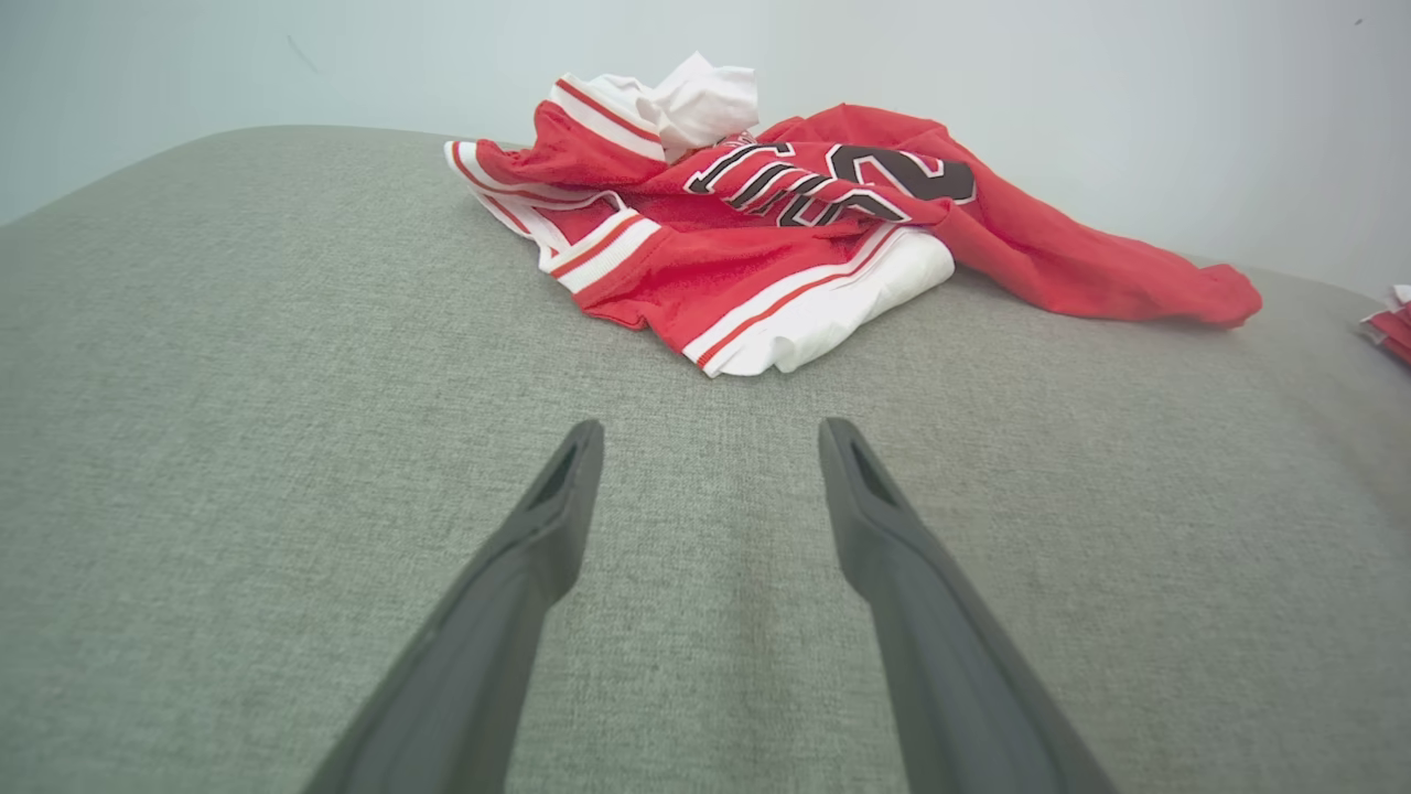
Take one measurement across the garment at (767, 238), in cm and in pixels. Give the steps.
Real span ≈ 42.3 cm
Opposite edges: (485, 205), (1259, 297)
Span in pixels = √((1259 - 485)² + (297 - 205)²) = 779 px
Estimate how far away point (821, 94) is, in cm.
50.0
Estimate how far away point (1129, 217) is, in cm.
57.7
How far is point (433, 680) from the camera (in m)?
0.061
